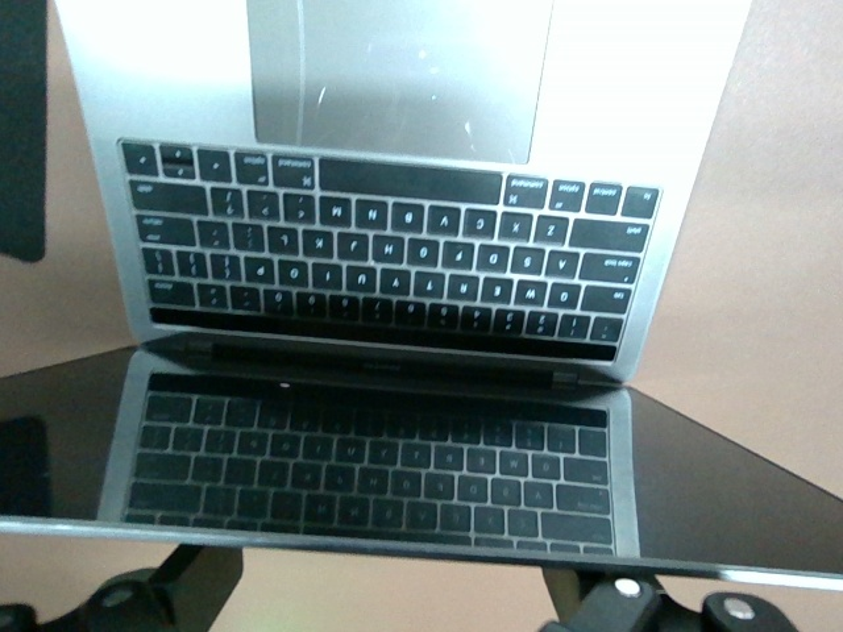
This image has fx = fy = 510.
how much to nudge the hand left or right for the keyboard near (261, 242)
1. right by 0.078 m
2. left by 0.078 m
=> 2
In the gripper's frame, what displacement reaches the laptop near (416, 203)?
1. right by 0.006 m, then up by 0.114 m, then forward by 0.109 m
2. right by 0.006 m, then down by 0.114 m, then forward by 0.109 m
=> 1
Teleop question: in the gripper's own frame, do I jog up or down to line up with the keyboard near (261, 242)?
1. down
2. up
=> 2
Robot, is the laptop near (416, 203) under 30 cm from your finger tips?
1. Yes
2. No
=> 1
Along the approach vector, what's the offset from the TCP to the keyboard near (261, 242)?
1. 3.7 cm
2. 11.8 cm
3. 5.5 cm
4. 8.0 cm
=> 2
